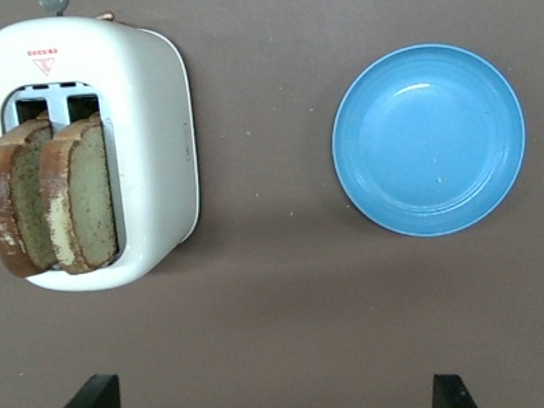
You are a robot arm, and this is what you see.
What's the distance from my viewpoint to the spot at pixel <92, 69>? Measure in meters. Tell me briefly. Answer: About 0.415 meters from the camera.
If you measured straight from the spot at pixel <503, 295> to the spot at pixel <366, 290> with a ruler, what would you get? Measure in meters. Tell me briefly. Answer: About 0.155 meters apart.
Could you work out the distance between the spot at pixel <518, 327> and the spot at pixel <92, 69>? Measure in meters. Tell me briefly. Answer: Approximately 0.519 meters.
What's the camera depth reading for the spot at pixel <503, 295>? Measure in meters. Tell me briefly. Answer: About 0.585 meters from the camera.
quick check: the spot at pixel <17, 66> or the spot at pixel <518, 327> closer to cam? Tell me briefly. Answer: Closer: the spot at pixel <17, 66>
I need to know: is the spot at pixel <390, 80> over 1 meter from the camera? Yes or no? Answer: No.
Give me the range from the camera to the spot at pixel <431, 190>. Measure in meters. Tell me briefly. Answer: Somewhere near 0.561 meters.
